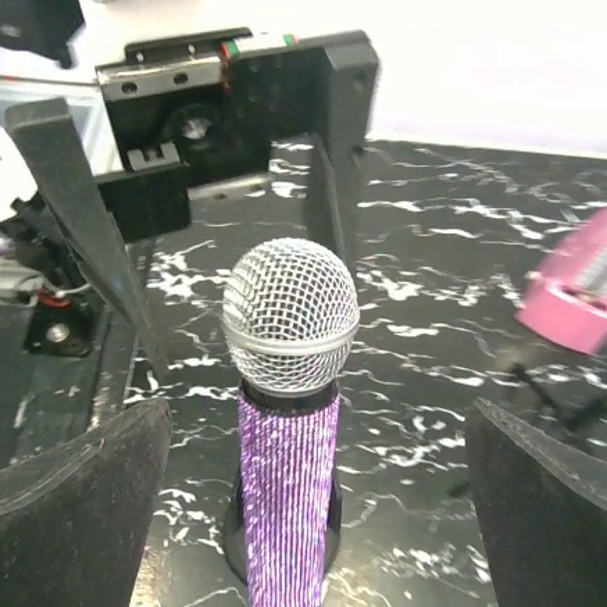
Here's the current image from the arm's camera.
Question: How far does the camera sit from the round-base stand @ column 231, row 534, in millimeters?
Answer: 506 millimetres.

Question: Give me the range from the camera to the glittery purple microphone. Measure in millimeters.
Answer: 182 millimetres.

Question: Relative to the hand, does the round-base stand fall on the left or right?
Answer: Left.

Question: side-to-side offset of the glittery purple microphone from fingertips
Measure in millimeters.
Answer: 9 millimetres to the left.

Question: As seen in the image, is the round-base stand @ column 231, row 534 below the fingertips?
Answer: Yes.

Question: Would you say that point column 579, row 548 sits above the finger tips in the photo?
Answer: No.

